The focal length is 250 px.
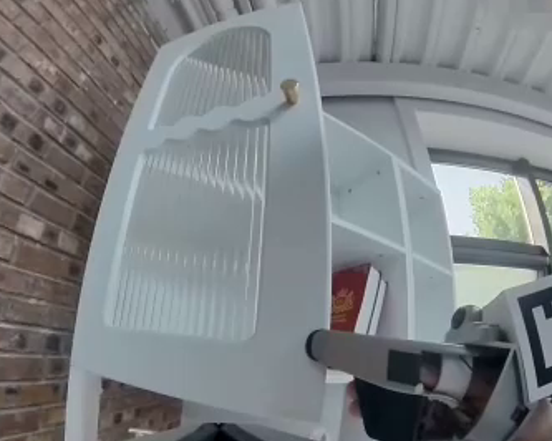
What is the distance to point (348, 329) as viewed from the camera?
0.551 meters

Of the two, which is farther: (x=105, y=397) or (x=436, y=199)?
(x=436, y=199)

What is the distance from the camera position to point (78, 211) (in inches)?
19.90

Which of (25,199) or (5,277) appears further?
(25,199)

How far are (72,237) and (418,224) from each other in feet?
3.629

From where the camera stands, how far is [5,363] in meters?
0.242

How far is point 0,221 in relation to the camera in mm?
307

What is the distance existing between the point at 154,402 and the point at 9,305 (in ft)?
2.129

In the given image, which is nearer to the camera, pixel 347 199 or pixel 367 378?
pixel 367 378

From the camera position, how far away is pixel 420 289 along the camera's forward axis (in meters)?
0.820

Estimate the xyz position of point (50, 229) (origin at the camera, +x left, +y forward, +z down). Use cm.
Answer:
(47.8, 41.8, -1.3)

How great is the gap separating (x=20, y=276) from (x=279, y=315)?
51.6cm

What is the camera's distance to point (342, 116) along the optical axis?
1.498 m

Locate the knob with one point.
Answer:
(289, 92)

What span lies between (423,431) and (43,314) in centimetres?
64.5

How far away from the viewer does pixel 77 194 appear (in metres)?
0.507

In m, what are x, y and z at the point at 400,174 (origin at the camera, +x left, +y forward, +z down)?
(-0.379, 0.781, -0.151)

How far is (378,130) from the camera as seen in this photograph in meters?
1.414
